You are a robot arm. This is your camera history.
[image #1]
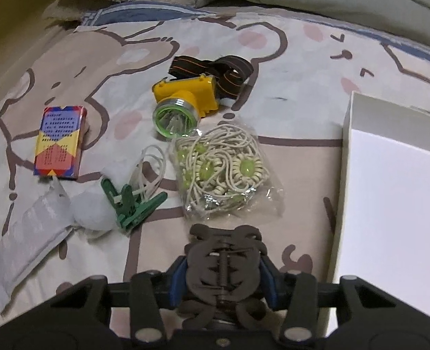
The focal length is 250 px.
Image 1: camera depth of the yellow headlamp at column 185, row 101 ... 254 mm
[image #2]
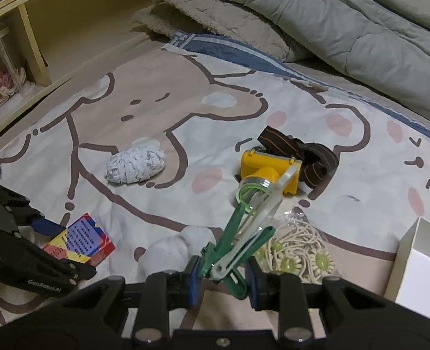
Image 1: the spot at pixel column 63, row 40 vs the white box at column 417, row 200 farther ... The spot at pixel column 63, row 40
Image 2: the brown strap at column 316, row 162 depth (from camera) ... 285 mm
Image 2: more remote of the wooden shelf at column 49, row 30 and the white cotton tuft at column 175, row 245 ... The wooden shelf
